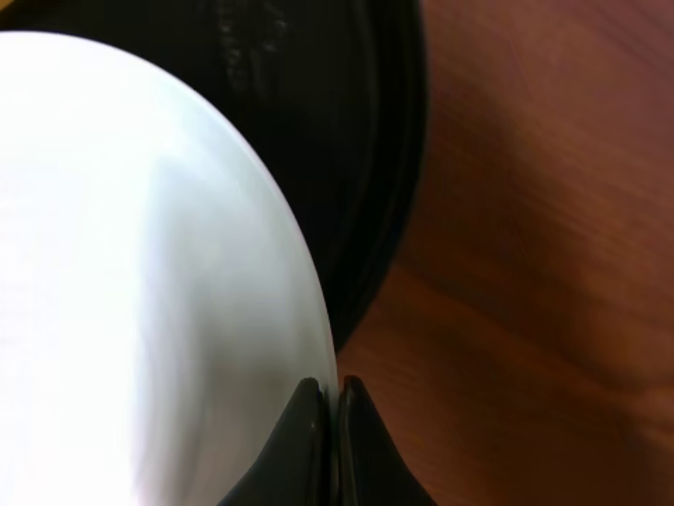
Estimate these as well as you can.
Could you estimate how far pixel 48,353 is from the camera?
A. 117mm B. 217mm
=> A.
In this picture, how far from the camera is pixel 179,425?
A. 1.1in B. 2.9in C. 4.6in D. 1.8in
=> C.
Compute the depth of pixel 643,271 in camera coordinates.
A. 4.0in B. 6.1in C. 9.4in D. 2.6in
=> C.
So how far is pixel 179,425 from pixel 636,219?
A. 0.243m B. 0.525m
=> A.
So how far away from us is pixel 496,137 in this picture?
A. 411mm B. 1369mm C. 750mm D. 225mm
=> D.
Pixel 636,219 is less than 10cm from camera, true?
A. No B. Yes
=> A.
